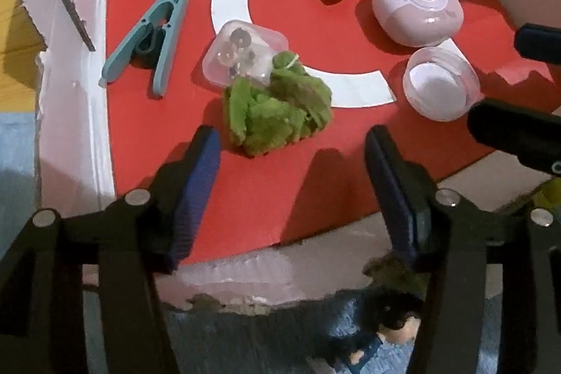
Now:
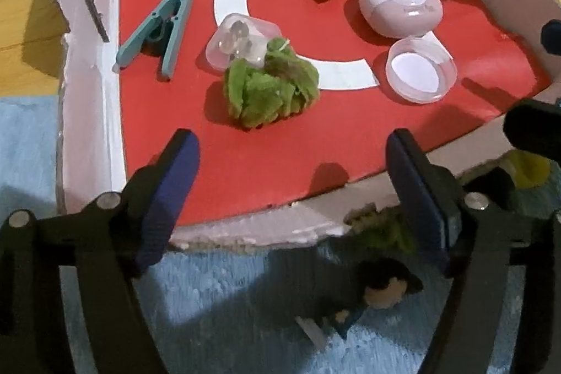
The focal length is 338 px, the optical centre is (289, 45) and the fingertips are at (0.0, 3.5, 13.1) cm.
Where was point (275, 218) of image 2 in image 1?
[285, 259]
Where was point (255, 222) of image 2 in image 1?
[263, 263]
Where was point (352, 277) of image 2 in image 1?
[365, 314]
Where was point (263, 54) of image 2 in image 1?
[268, 69]
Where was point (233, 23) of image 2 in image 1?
[234, 31]
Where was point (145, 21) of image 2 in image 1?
[135, 28]
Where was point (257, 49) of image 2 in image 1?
[260, 62]
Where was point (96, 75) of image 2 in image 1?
[79, 92]
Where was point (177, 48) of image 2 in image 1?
[170, 59]
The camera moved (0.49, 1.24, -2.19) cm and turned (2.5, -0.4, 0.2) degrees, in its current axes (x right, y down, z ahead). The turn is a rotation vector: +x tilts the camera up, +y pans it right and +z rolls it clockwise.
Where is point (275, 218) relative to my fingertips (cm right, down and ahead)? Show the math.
Match in image 1: (285, 259)
Lens distortion: too large to triangulate
Depth ≈ 11.7 cm
Right of the camera ≈ -0.5 cm
Down from the camera ≈ 6.6 cm
From the fingertips = (right, down, depth) − fingertips = (-0.5, 6.6, 11.7) − (0.0, 3.5, 13.1) = (-0.5, 3.1, -1.4) cm
Would closing now pinch that exact spot? no
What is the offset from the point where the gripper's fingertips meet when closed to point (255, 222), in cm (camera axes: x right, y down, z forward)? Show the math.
Match in image 1: (263, 263)
Lens distortion: too large to triangulate
Depth ≈ 11.5 cm
Right of the camera ≈ -1.3 cm
Down from the camera ≈ 6.7 cm
From the fingertips = (right, down, depth) − fingertips = (-1.3, 6.7, 11.5) − (0.0, 3.5, 13.1) = (-1.3, 3.2, -1.6) cm
Would closing now pinch that exact spot? no
